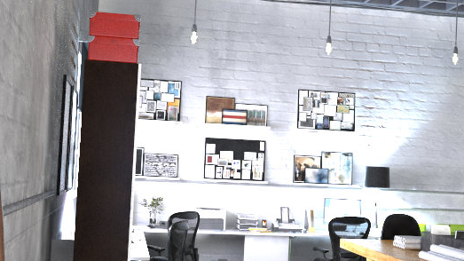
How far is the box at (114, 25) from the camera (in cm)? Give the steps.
Endpoints: (89, 22), (139, 26)
Actual size ≈ 27.1 cm
Size in pixels = √((139 - 89)² + (26 - 22)²) = 50 px
Focal length ≈ 790 px
Depth = focal length × actual size / size in pixels = 790 × 27.1 / 50 = 428.2 cm
